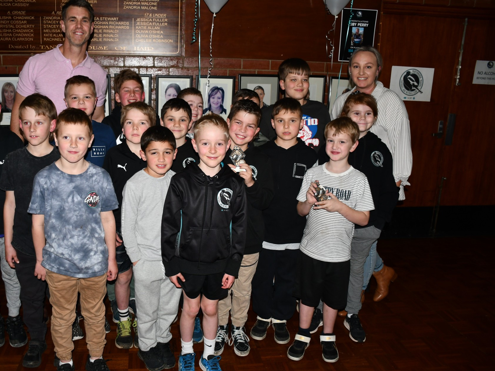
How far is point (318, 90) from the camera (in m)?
4.422
